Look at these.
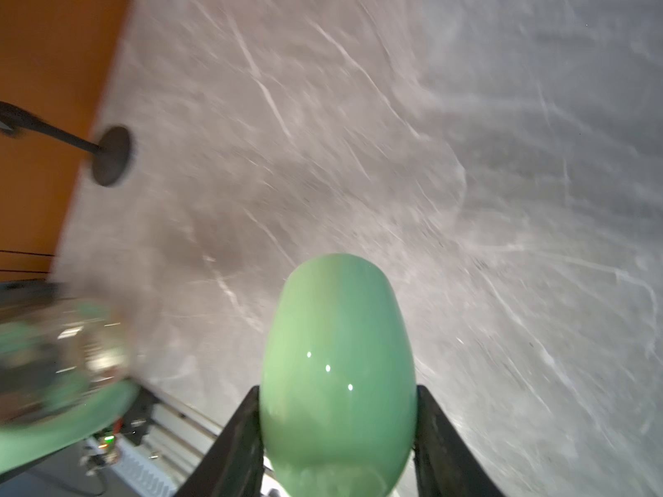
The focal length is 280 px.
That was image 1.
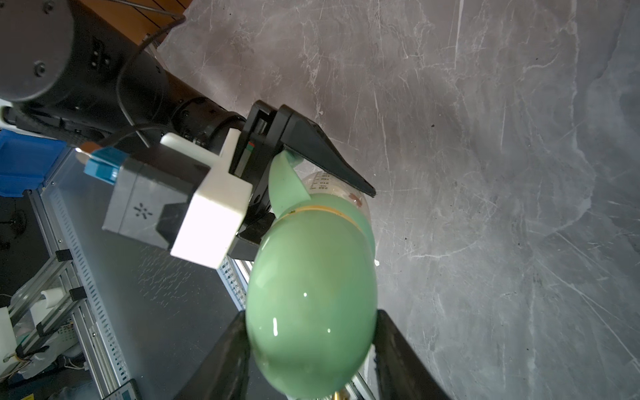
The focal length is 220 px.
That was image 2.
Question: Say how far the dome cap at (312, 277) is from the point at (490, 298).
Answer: 34.5 centimetres

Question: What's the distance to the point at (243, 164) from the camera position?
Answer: 15.8 centimetres

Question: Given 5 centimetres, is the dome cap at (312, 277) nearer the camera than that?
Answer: no

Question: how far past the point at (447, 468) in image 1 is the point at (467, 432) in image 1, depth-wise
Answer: 21.7 centimetres

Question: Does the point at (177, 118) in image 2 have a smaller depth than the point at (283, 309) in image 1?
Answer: no

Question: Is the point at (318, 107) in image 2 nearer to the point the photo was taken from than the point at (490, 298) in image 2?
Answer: no

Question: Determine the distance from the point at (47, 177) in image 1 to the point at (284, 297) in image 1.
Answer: 75.4 centimetres

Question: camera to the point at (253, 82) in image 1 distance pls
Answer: 45.5 centimetres

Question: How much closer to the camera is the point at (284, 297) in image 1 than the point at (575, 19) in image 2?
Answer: 18.7 centimetres

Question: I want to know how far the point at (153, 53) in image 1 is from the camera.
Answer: 56.9 centimetres

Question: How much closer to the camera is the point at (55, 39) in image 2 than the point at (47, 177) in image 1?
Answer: 46.5 centimetres

